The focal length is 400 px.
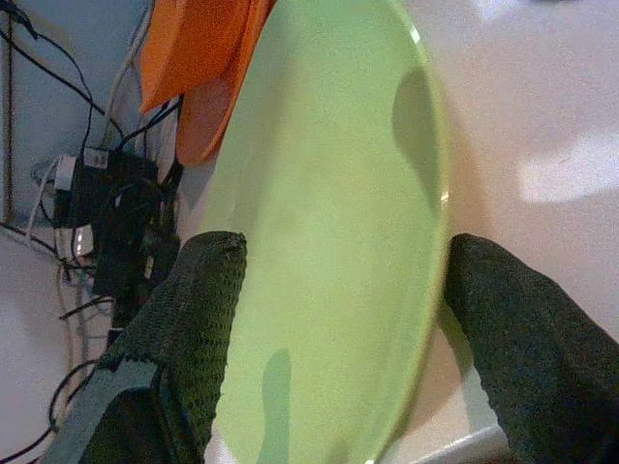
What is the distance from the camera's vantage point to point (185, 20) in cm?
25.4

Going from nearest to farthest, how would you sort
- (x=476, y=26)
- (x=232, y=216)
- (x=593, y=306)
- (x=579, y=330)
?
(x=579, y=330) < (x=593, y=306) < (x=476, y=26) < (x=232, y=216)

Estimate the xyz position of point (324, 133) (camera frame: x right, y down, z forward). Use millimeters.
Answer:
(7, -45, 178)

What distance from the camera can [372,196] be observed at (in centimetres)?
13.6

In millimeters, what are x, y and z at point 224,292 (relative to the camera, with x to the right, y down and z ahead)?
(-19, 14, 87)

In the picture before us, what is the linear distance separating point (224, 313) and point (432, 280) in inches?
1.97

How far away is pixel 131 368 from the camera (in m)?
0.06

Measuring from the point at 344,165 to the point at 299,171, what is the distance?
41 mm

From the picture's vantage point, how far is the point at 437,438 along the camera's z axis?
0.10m

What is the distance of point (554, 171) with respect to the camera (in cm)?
9.5

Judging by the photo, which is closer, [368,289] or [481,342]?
[481,342]

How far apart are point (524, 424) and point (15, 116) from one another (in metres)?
0.67

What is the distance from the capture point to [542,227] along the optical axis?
95mm

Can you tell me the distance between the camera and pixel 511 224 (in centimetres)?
10.1

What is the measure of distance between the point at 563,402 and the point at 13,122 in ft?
2.22

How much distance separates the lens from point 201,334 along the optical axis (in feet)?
0.24

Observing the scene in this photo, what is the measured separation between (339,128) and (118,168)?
0.47 m

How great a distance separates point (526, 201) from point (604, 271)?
0.03 m

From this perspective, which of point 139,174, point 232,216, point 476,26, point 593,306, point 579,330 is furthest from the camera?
point 139,174

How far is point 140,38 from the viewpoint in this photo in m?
0.48

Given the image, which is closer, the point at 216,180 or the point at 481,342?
the point at 481,342

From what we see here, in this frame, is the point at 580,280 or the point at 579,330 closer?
the point at 579,330

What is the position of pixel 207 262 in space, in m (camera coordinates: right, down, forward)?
(-0.021, 0.006, 0.081)
